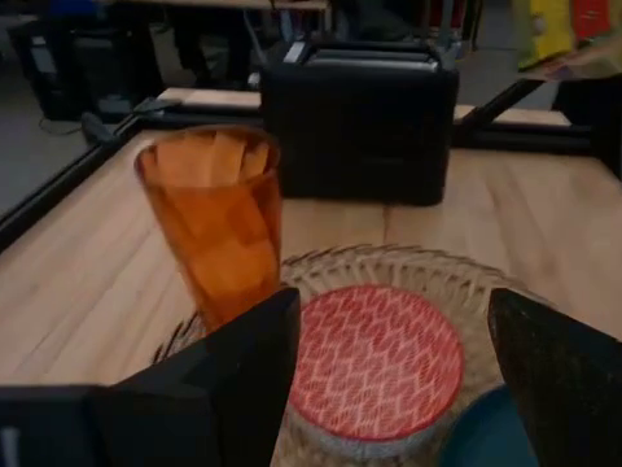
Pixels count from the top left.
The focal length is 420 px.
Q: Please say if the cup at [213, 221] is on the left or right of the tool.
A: left
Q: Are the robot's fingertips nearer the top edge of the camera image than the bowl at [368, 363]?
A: Yes.
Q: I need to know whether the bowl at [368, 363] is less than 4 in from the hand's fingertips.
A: No.
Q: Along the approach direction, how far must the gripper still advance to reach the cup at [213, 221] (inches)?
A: 5
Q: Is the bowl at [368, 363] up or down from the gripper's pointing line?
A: down
